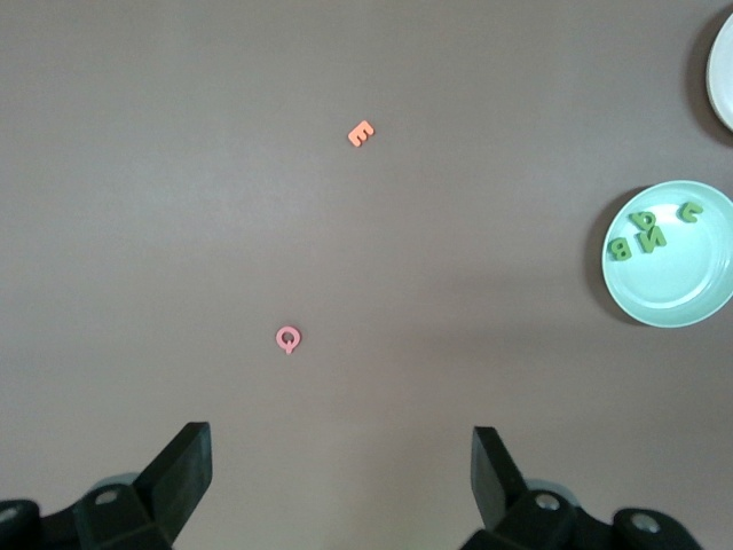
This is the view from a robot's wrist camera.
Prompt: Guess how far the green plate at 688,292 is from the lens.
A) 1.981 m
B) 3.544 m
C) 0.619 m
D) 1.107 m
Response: C) 0.619 m

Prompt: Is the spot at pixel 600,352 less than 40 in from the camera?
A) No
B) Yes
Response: B) Yes

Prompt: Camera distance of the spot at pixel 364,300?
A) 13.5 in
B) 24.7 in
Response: B) 24.7 in

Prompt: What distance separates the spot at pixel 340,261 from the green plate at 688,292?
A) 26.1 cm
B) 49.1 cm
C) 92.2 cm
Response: B) 49.1 cm

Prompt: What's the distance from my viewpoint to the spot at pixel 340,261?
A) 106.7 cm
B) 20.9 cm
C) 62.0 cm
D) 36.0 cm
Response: C) 62.0 cm

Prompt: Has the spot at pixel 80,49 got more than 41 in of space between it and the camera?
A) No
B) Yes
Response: A) No

